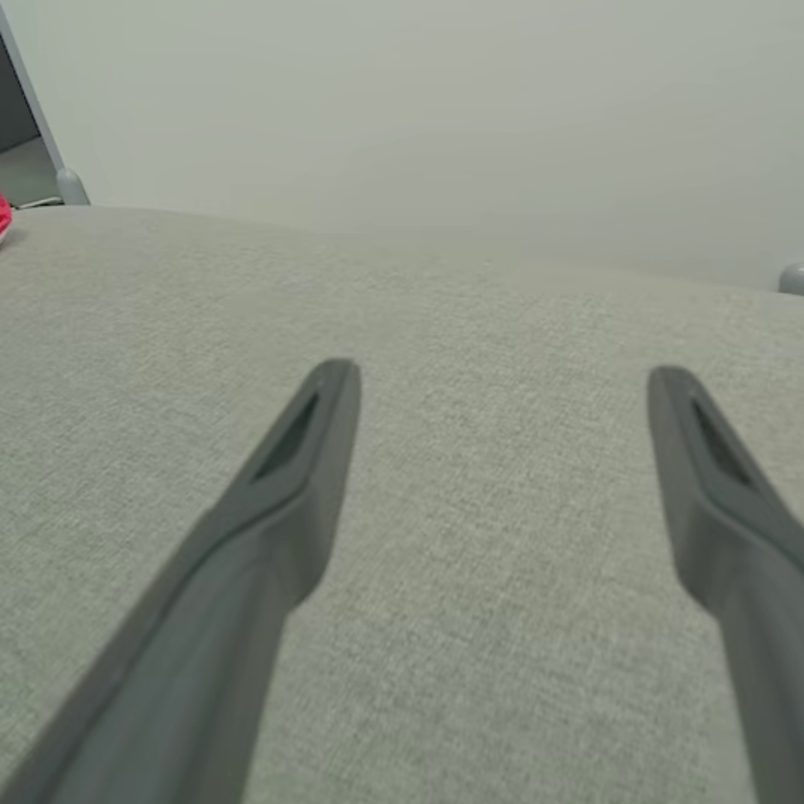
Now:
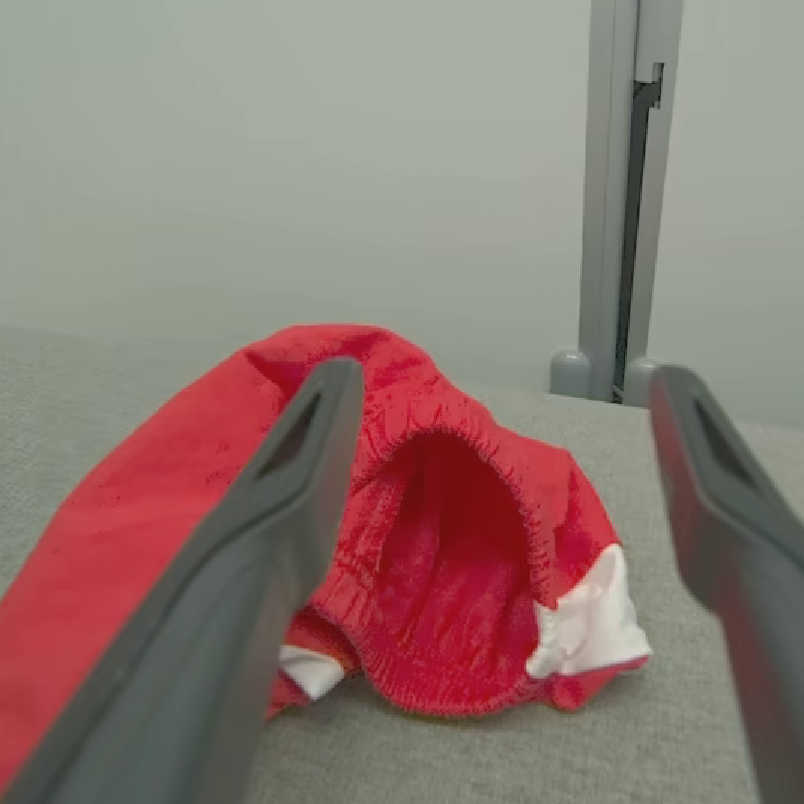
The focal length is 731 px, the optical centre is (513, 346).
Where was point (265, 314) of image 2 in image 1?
[463, 218]
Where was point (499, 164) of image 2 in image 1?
[740, 38]
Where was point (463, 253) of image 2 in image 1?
[687, 146]
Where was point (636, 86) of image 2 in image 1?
out of view
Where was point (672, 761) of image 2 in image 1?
out of view
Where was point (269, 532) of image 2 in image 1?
on the gripper
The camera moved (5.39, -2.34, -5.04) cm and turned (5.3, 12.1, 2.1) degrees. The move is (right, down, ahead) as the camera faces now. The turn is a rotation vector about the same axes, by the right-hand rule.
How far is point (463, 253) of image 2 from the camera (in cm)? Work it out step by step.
Same point in image 1: (687, 146)
Lens distortion: small
Corrected for the turn = (687, 146) rotated by (-5.3, -12.1, -2.1) degrees = (522, 218)
Shift in x = 522 - 463 = 59 px
Pixels from centre = 522 - 513 = 9 px
Depth = (focal length * move right - pixels from centre * move ahead) / shift = (731 * 5.39 - 9 * (-5.04)) / 59 = (3940.09 - (-45.36)) / 59 = 3985.45 / 59 = 67.5 cm
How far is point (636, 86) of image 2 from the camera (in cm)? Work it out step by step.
Same point in image 1: out of view, so can't triangulate
Estimated depth ~ 57.8 cm
